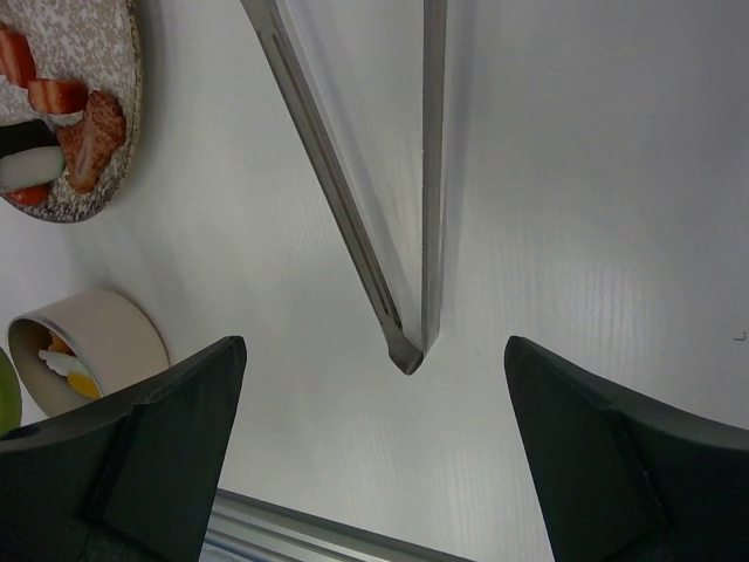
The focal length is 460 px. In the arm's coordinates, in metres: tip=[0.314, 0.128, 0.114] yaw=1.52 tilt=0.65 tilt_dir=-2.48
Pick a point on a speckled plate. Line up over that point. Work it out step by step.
Speckled plate: at (84, 40)
Spot straight below the gripper: (466, 254)
Error right in the image: about -0.244 m
Error up in the image: about 0.110 m
Image right, in the arm's axes = (cos(yaw), sin(yaw)) = (cos(1.52), sin(1.52)) = (0.051, 0.999)
Image up, in the arm's axes = (-sin(yaw), cos(yaw)) = (-0.999, 0.051)
Move = error right * image right + error up * image up = -0.244 * (0.051, 0.999) + 0.110 * (-0.999, 0.051) = (-0.122, -0.238) m
New position = tip + move = (0.314, 0.128) + (-0.122, -0.238) = (0.192, -0.110) m
Length of the move = sqrt((-0.122)^2 + (-0.238)^2) = 0.267 m
Already lined up (within 0.02 m)? 0.267 >= 0.02, so no
